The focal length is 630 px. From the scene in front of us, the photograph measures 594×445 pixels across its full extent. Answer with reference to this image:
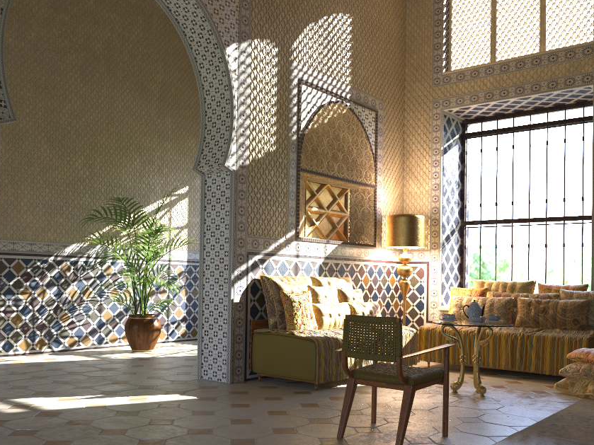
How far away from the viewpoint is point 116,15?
13.9m

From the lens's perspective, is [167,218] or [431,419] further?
[167,218]

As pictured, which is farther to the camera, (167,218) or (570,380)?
(167,218)

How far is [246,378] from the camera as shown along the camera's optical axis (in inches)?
363

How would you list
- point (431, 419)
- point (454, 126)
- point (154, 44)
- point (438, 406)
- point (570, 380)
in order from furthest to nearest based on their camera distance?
1. point (154, 44)
2. point (454, 126)
3. point (570, 380)
4. point (438, 406)
5. point (431, 419)

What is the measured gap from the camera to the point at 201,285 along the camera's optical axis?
944cm

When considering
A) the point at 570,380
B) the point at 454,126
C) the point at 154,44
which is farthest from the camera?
the point at 154,44

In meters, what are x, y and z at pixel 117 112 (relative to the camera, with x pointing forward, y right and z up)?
(13.79, -3.88, 2.37)

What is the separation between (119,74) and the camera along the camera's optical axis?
1387cm

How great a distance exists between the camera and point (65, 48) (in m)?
12.9

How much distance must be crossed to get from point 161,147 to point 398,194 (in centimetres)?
561

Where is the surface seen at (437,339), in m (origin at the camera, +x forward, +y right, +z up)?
(10.90, 2.48, -2.06)

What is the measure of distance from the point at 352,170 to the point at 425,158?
6.62ft

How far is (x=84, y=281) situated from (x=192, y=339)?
329cm

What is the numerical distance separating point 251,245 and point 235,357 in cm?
169

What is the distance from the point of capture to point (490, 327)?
8241 mm

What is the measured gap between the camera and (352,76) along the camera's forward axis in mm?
11795

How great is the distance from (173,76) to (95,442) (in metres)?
10.9

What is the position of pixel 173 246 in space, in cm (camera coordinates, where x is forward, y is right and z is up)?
(1333, -262, -51)

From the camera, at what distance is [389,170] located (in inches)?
501

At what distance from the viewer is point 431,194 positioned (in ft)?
41.7

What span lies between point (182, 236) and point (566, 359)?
8.99 metres

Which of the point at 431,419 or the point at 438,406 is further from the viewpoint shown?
the point at 438,406
